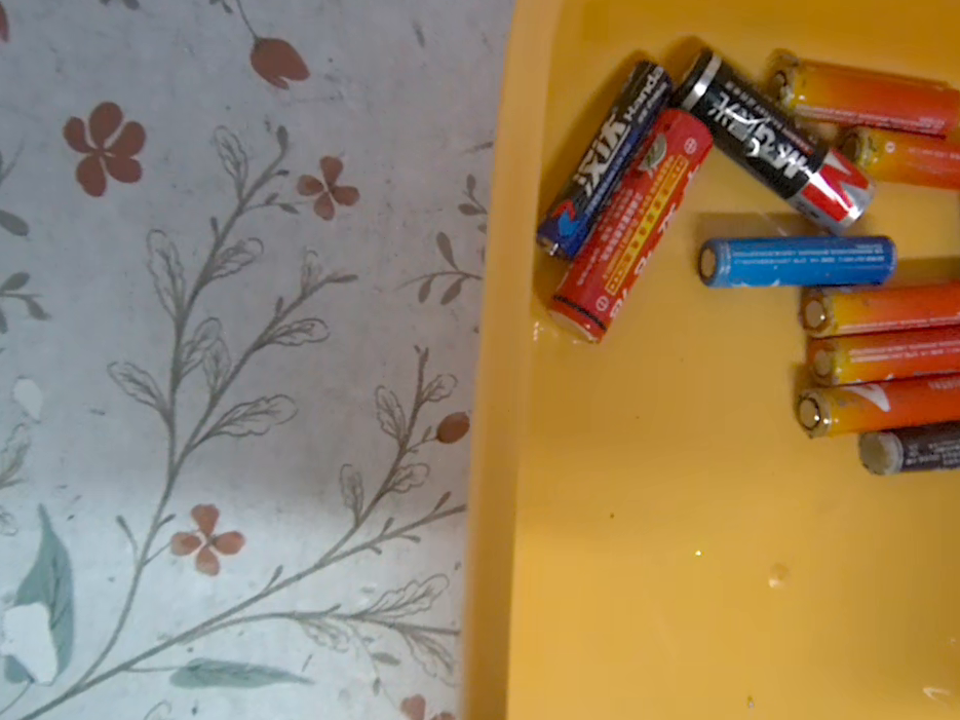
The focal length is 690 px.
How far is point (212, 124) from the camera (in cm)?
14.6
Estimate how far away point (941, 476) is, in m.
0.17
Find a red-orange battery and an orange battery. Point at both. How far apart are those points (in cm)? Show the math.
Red-orange battery: pixel (602, 275), depth: about 14.5 cm
Orange battery: pixel (930, 400), depth: about 16.0 cm
Gap across the image: about 8.3 cm
Depth gap = 16.0 - 14.5 = 1.5 cm
Straight-line distance = sqrt(gap across the image^2 + depth gap^2) = sqrt(8.3^2 + 1.5^2) = 8.4 cm
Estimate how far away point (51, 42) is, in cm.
14.1
